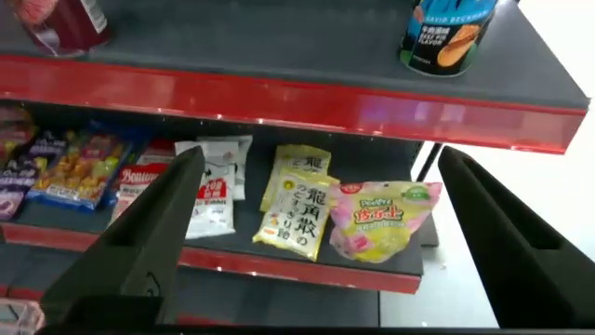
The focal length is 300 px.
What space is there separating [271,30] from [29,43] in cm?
22.8

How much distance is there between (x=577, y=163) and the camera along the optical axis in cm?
141.8

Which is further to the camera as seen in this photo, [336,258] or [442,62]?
[336,258]

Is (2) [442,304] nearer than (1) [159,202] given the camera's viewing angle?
No

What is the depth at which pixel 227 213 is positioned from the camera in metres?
0.628

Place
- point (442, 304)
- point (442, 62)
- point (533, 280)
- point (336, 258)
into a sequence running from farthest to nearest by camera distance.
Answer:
point (442, 304)
point (336, 258)
point (442, 62)
point (533, 280)

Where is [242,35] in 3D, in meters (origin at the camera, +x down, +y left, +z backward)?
(-0.132, 0.057, -0.307)

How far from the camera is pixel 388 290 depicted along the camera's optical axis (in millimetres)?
603

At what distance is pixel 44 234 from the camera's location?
64.3 centimetres

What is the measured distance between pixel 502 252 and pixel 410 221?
1.501 feet

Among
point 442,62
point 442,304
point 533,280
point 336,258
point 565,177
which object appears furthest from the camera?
point 565,177

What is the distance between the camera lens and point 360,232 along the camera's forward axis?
53.5 centimetres

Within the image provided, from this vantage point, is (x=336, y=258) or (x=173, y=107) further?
(x=336, y=258)

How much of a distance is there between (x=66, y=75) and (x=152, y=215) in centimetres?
27.0

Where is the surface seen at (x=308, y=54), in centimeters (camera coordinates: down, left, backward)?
(-10.5, -0.9, -28.5)

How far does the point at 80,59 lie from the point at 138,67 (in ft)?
0.174

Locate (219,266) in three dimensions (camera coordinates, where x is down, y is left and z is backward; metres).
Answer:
(0.205, 0.162, -0.626)

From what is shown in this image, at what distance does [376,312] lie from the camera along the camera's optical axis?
35.91 inches

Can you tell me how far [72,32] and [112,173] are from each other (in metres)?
0.490

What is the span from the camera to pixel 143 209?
0.088 m

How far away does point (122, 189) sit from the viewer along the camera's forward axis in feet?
2.148

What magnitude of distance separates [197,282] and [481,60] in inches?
37.37

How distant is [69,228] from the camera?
2.075 ft
